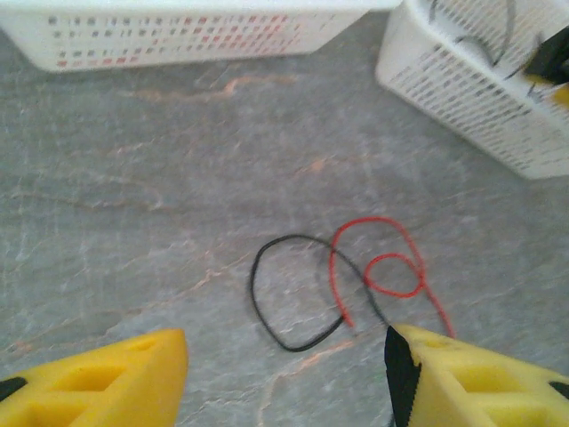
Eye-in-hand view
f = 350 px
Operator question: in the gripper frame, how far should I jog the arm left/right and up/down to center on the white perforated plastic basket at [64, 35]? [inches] left: 5.5 inches, then up: 3.1 inches
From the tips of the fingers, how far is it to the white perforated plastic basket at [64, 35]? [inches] ~9.3 inches
